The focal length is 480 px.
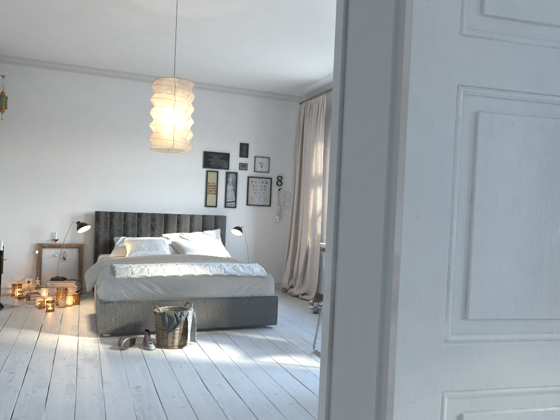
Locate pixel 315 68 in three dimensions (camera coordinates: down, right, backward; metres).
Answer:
(-1.75, 0.41, -5.61)

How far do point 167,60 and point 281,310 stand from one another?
317cm

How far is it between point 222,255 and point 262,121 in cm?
204

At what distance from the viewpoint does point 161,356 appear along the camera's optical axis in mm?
3750

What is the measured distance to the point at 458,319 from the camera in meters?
1.15

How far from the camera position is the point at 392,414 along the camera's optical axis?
43.8 inches

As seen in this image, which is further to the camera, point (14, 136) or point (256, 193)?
point (256, 193)

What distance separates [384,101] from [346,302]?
21.2 inches

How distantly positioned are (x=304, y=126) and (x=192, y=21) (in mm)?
2580

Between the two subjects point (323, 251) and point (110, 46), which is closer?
point (110, 46)

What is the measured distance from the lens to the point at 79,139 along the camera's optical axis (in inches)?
238

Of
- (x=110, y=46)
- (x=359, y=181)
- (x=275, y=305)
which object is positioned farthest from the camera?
(x=110, y=46)

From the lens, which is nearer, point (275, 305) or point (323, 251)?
point (275, 305)

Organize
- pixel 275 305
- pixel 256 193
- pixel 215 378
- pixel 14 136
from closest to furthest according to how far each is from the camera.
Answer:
1. pixel 215 378
2. pixel 275 305
3. pixel 14 136
4. pixel 256 193

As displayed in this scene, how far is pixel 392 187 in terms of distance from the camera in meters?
1.17

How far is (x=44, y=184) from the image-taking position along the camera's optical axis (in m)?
5.92

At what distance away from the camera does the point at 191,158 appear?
658 cm

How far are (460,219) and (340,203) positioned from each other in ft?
1.19

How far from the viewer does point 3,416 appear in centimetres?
260

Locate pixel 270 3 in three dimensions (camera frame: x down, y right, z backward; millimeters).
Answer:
(-1728, -77, -3891)

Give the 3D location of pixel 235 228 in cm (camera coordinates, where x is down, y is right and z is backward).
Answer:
(12, -57, -620)

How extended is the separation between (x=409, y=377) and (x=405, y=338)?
0.09m

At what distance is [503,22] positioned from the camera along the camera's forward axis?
3.78 ft
